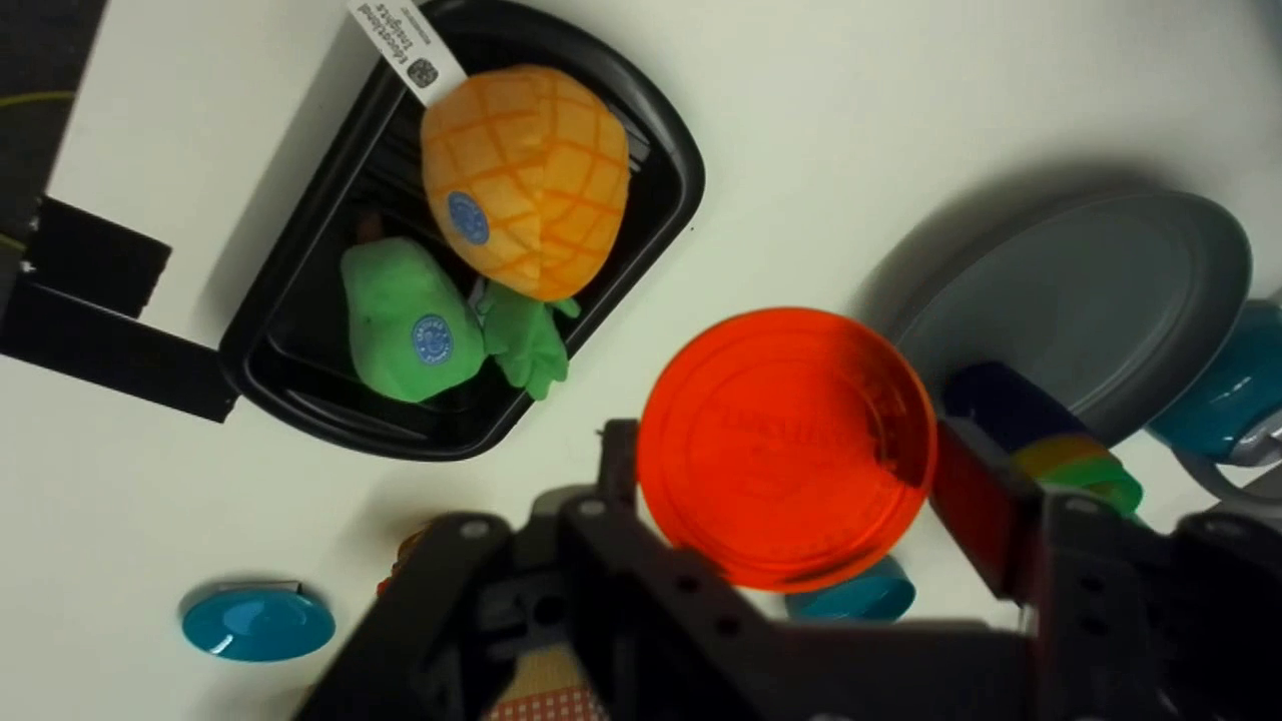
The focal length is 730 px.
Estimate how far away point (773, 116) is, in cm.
37.0
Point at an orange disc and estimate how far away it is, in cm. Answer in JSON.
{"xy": [772, 441], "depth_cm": 16.7}
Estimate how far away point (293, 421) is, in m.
0.398
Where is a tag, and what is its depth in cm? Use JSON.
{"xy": [406, 48], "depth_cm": 27.6}
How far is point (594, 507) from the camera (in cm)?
12.2
